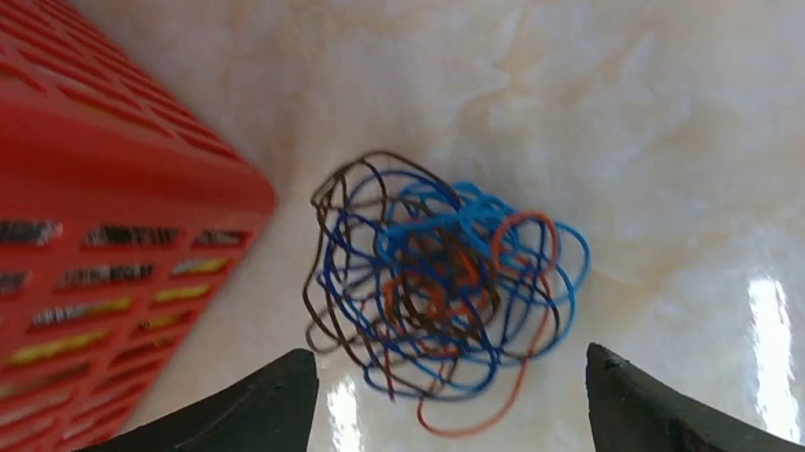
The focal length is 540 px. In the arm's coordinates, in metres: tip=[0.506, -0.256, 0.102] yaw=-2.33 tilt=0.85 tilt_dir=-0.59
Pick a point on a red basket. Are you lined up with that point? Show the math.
Red basket: at (96, 237)
Spot straight below the gripper: (480, 334)
Gap right in the image ≈ -0.092 m
Gap up in the image ≈ 0.034 m
Image right, in the arm's axes = (cos(yaw), sin(yaw)) = (cos(-2.33), sin(-2.33)) = (-0.688, -0.725)
Image up, in the arm's axes = (-sin(yaw), cos(yaw)) = (0.725, -0.688)
Move = gap right · image right + gap up · image up = -0.092 · (-0.688, -0.725) + 0.034 · (0.725, -0.688) = (0.088, 0.043) m
Target = tip + move = (0.506, -0.256) + (0.088, 0.043) = (0.594, -0.213) m
Distance to move = √(0.088² + 0.043²) = 0.098 m
Lined up (within 0.02 m)? 0.098 ≥ 0.02, so no
